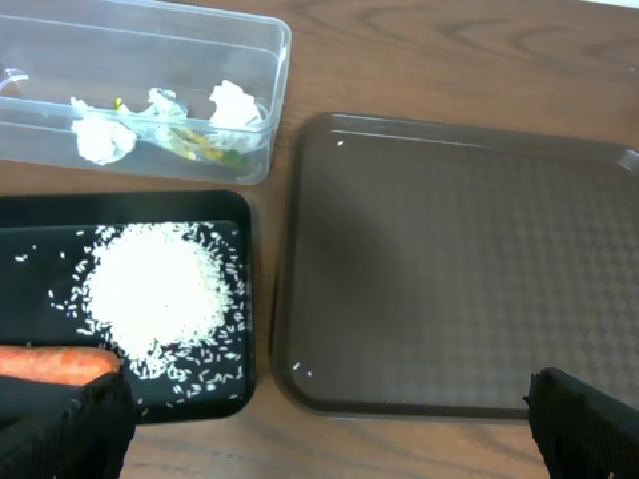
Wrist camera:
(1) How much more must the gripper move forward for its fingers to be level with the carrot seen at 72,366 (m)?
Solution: Estimated 0.17m.
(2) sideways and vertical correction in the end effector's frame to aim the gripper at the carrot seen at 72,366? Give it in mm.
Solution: Shift 189mm left and 152mm down.
